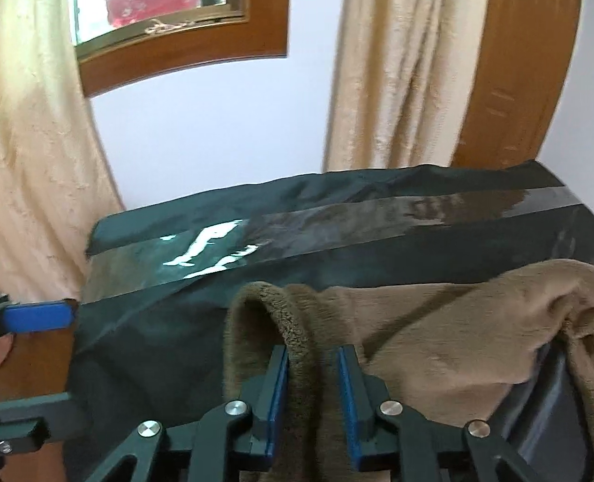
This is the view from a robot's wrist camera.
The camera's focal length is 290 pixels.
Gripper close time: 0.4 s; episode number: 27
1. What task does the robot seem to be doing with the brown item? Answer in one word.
Folding
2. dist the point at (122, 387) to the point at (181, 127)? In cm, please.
about 78.7 centimeters
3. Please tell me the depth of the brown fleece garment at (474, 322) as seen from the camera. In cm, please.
about 13.4 centimeters
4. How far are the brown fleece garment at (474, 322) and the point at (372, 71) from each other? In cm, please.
about 72.6 centimeters
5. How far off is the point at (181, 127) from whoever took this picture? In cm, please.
about 75.1 centimeters
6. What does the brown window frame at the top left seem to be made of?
It seems to be made of wood.
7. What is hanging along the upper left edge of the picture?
A cream curtain
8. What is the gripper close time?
0.4 s
